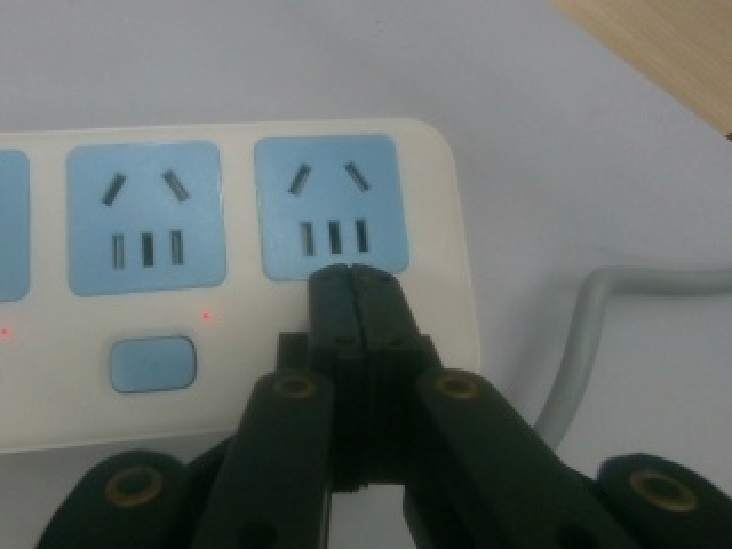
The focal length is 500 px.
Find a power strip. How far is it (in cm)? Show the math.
Position in the image: (62, 268)
Edge pixels: (130, 129), (151, 435)
Apparent size = sqrt((151 - 130)**2 + (435 - 129)**2) = 307 px
Actual size ~ 6.9 cm
Distance from the camera = focal length * actual size / apparent size = 500 * 6.9 / 307 = 11.2 cm
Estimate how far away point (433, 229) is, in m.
0.118
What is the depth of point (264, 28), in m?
0.156
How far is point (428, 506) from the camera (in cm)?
6.9
